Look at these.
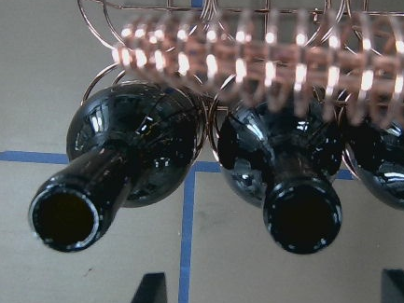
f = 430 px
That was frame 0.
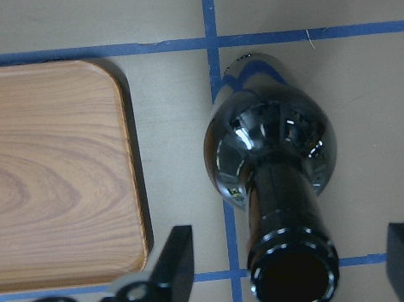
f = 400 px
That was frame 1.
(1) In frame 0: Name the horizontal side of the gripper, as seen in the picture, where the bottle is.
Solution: left
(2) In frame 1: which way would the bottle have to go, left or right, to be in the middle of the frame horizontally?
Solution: left
